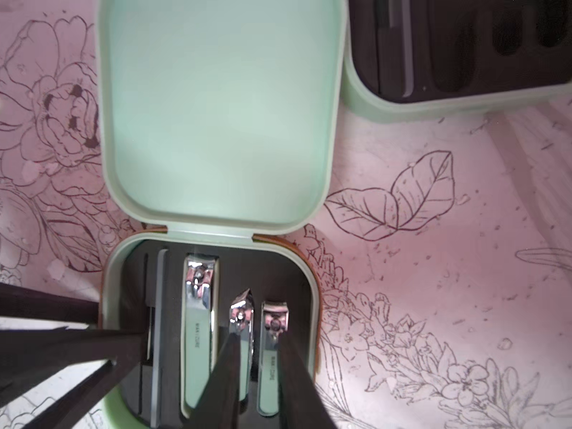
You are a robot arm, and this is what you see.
offset fingertips→the open case located at (218, 111), gripper frame, all three axes
Report lengths in cm.

Left by 1.9 centimetres; up by 7.6 centimetres; forward by 5.5 centimetres

Please find the distance between the smallest clipper located at (274, 315) and the gripper's fingertips. Report lengths in cm.

2.4 centimetres

